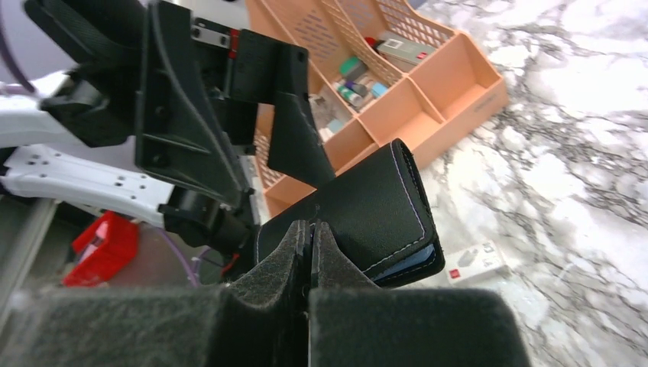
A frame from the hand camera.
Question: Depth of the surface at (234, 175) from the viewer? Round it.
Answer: 7in, roughly.

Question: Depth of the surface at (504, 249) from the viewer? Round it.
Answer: 13in, roughly.

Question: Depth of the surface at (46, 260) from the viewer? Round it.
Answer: 93in, roughly.

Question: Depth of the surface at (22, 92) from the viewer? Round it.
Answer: 13in, roughly.

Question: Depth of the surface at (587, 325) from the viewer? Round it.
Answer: 10in, roughly.

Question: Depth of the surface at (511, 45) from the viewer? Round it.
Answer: 18in, roughly.

